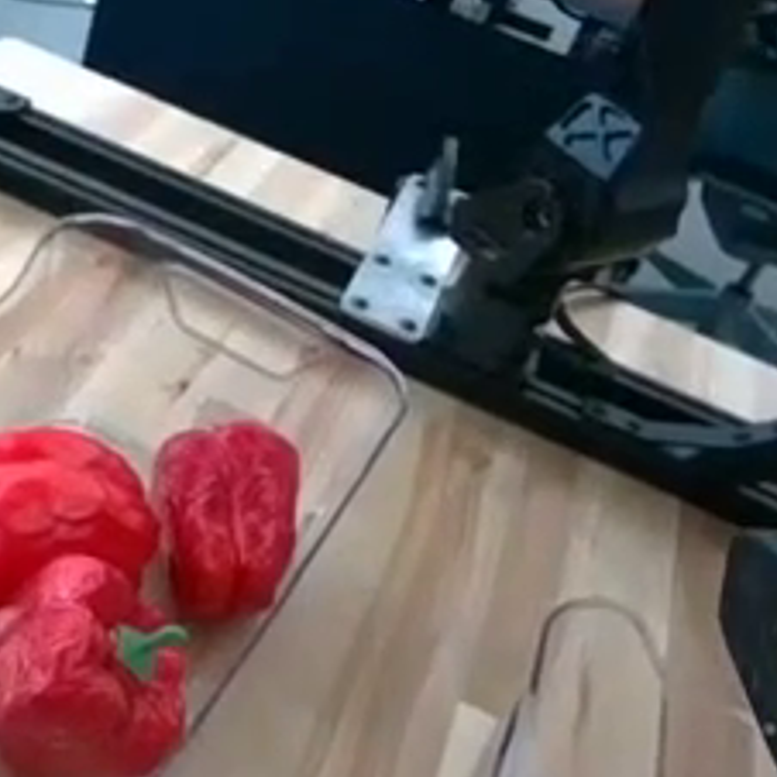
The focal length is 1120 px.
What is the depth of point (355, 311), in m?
0.631
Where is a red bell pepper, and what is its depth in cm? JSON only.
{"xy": [225, 483], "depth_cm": 45.2}
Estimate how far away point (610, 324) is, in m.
0.717
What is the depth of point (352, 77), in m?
1.572
